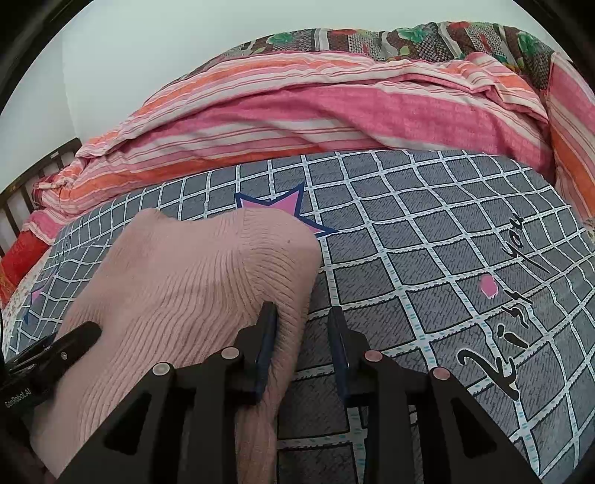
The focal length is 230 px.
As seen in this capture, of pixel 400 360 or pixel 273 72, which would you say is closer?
pixel 400 360

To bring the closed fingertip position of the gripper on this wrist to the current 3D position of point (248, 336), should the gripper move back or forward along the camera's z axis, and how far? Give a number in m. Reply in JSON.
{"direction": "back", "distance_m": 0.042}

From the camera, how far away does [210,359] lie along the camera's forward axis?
0.072 meters

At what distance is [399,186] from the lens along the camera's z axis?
0.746 ft

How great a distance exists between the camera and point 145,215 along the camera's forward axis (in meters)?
0.226

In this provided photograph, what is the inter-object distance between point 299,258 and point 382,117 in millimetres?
247

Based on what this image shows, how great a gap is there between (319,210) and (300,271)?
0.374 ft

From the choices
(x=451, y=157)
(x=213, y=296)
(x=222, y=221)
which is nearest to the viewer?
(x=213, y=296)

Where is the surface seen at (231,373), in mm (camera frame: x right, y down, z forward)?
(-25, 42, 70)

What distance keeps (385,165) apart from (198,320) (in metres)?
0.250

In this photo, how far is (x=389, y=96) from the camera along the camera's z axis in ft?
0.798

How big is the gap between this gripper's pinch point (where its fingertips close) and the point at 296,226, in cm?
6.1

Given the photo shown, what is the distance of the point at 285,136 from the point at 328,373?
0.304 metres

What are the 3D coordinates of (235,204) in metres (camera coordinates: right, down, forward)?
(-0.078, -0.058, 0.257)

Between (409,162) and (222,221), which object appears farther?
(409,162)

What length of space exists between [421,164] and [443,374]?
0.817ft

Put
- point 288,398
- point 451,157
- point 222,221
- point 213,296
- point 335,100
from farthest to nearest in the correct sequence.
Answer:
point 335,100 > point 451,157 > point 222,221 > point 213,296 > point 288,398

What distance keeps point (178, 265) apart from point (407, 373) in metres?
0.159

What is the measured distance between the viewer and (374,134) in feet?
0.881

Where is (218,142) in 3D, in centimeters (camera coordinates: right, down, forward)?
(-13.2, -17.6, 31.6)

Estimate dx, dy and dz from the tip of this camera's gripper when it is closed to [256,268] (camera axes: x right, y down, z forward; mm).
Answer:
(-27, -28, 1)

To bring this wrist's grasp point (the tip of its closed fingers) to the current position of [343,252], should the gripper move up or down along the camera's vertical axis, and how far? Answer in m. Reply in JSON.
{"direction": "up", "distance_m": 0.038}

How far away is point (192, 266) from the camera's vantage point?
148 millimetres

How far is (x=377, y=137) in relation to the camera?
0.887 ft

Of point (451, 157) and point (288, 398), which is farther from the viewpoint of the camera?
point (451, 157)

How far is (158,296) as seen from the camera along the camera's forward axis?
13.0 cm

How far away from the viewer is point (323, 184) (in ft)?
0.819
